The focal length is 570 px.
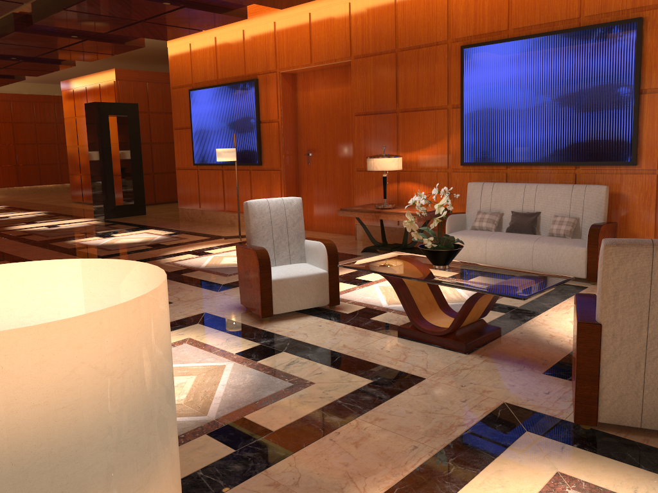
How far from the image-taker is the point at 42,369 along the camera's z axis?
19.1 inches

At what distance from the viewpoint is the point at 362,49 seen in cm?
802

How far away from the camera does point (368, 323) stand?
15.0 ft

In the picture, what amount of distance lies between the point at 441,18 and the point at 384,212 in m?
2.54

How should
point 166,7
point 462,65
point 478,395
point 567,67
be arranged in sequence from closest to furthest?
1. point 478,395
2. point 567,67
3. point 462,65
4. point 166,7

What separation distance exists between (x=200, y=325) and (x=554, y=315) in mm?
2875

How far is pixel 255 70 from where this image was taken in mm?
9610

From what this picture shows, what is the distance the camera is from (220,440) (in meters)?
2.79

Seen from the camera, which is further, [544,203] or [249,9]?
[249,9]

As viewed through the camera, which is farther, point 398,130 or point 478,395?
point 398,130

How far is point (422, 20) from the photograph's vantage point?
7.31 metres

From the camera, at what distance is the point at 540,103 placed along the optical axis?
6.35 metres

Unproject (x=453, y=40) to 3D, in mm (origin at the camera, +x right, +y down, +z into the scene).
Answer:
(1544, -2275, 7070)

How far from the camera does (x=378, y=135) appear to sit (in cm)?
800

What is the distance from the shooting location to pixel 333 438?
278 cm

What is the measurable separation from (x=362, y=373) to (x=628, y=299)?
1.63m

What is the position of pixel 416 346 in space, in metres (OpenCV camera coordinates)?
(0.62, 0.86, 4.01)

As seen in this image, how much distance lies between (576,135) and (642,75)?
0.83 m

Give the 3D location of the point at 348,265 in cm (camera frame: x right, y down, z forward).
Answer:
(15, 33, 443)

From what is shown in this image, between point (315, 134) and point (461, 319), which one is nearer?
point (461, 319)

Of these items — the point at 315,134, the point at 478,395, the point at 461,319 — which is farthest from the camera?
the point at 315,134

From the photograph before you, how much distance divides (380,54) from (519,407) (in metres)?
5.85

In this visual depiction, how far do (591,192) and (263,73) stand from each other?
5707 mm
